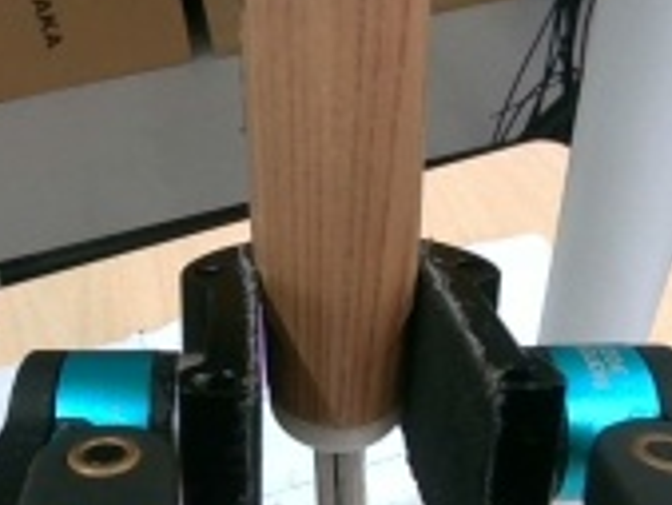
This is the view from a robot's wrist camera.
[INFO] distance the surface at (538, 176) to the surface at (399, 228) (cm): 56
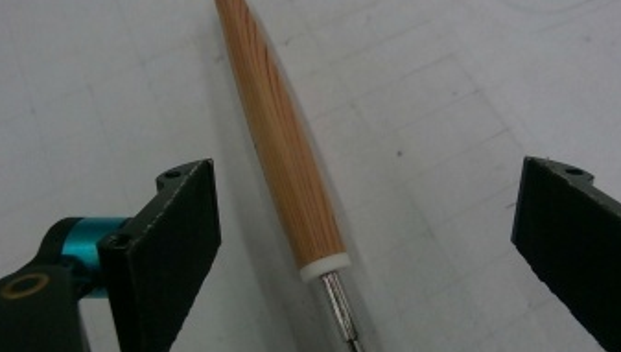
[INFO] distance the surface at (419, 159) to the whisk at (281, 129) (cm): 5
